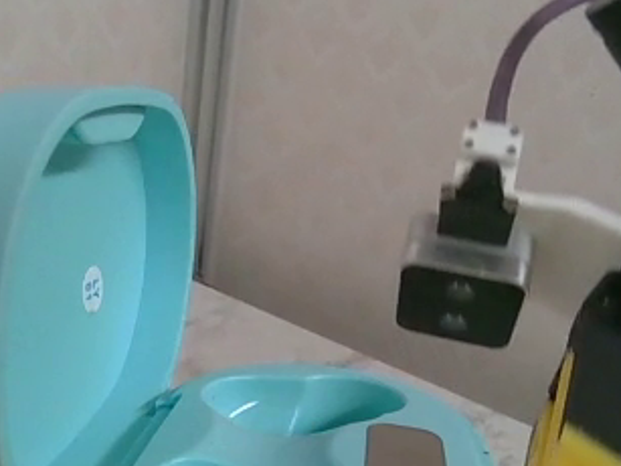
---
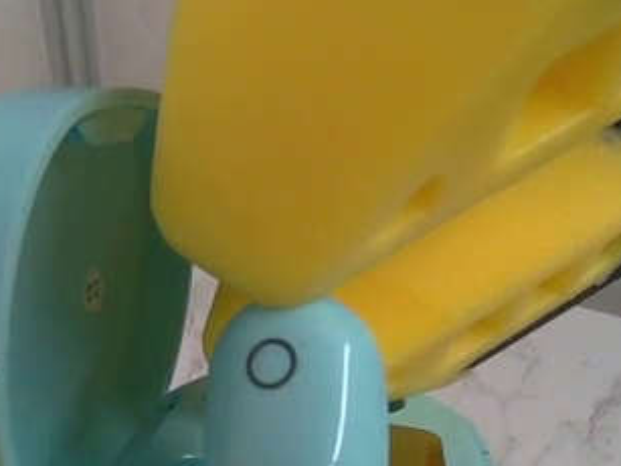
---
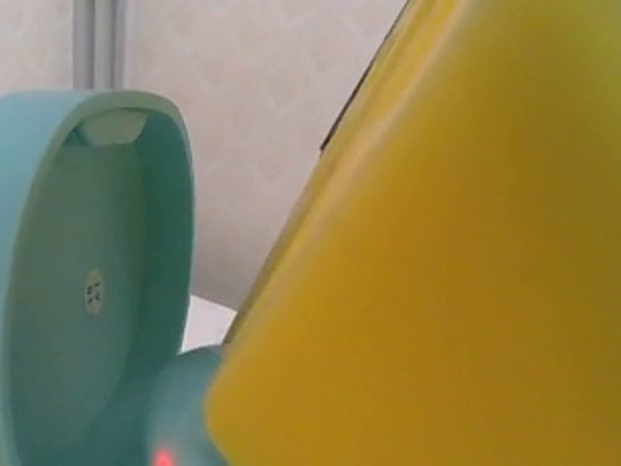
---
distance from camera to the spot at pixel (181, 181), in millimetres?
106
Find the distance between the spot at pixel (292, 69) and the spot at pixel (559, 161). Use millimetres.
688
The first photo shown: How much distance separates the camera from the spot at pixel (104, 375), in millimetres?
90
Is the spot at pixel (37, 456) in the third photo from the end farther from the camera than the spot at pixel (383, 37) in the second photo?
yes
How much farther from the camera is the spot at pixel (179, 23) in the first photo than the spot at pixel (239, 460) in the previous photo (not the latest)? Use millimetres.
719
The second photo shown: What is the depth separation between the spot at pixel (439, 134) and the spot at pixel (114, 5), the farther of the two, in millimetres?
703
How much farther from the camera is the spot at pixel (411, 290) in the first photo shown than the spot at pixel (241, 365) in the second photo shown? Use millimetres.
203
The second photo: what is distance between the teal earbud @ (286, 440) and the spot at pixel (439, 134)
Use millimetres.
26
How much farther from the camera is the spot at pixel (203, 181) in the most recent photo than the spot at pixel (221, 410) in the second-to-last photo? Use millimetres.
718
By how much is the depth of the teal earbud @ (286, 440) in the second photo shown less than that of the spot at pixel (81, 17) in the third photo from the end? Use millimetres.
599
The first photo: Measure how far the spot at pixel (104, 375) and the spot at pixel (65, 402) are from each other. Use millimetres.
11
